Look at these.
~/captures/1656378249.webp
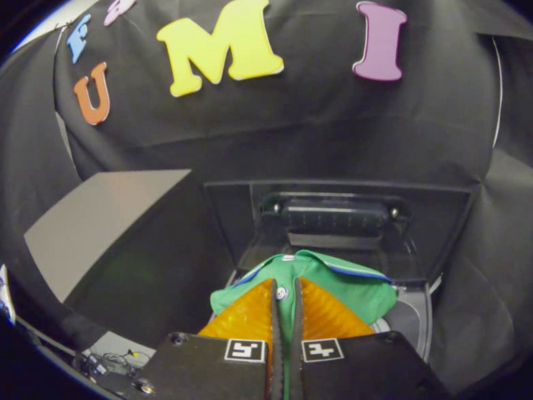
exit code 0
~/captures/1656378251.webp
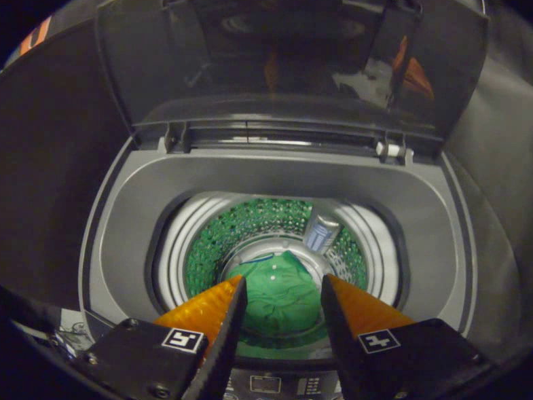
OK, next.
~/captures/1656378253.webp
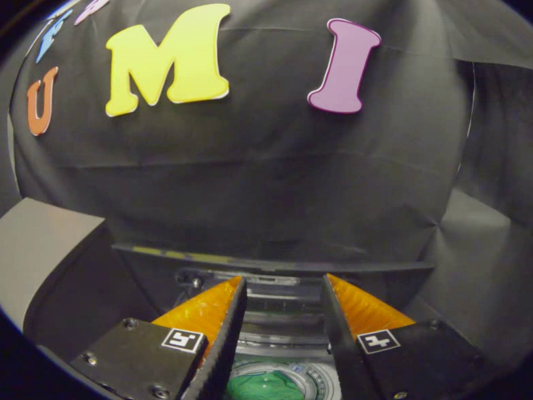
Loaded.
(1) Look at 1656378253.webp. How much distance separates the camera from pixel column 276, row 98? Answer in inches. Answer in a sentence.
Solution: I'd say 17.8 in.
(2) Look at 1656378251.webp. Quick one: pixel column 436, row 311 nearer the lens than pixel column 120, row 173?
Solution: yes
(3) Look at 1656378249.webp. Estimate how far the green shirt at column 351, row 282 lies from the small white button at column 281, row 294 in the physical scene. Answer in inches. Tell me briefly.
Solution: roughly 2.2 in
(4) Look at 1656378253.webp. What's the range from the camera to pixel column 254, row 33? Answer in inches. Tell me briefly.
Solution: Looks like 13.6 in.
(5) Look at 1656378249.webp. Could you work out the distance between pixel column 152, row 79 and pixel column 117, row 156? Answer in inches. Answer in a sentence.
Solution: I'd say 18.0 in.
